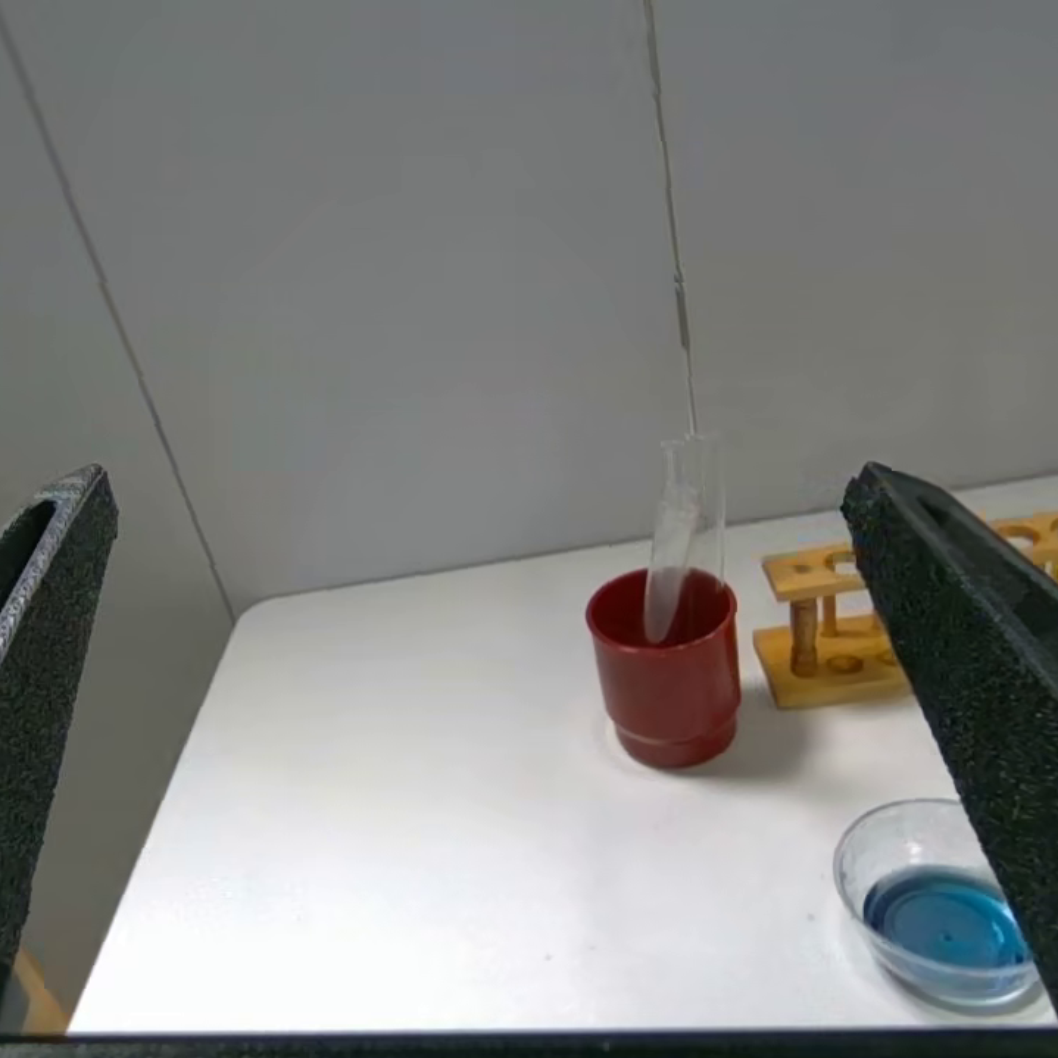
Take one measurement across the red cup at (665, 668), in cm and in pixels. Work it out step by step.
Actual span ≈ 7.2 cm
Edges: (599, 672), (736, 664)
Apparent span = √((736 - 599)² + (672 - 664)²) = 137 px
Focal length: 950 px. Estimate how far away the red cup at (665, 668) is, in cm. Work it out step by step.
Depth = focal length · actual span / apparent span = 950 · 7.2 / 137 = 49.9 cm
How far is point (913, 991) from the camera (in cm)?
39.6
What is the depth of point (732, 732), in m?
0.536
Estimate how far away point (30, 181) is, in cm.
66.0
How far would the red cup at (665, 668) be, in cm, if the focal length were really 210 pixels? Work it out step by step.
Depth = focal length · actual span / apparent span = 210 · 7.2 / 137 = 11.0 cm
